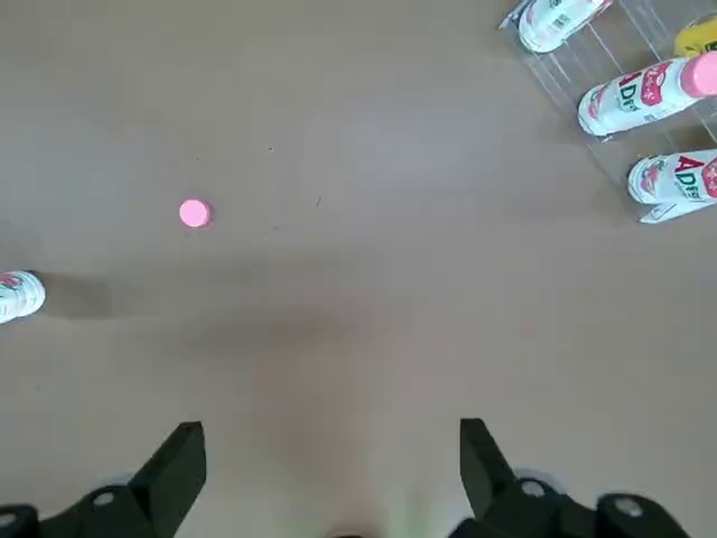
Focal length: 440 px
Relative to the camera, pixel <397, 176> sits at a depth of 24.1 inches.
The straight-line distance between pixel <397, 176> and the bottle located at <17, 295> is 21.4 inches.
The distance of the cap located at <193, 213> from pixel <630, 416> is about 28.7 inches.
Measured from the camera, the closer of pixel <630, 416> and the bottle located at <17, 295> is the bottle located at <17, 295>.
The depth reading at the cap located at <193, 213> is 24.0 inches.
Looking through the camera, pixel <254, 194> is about 24.3 inches away.
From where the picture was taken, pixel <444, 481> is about 27.3 inches away.
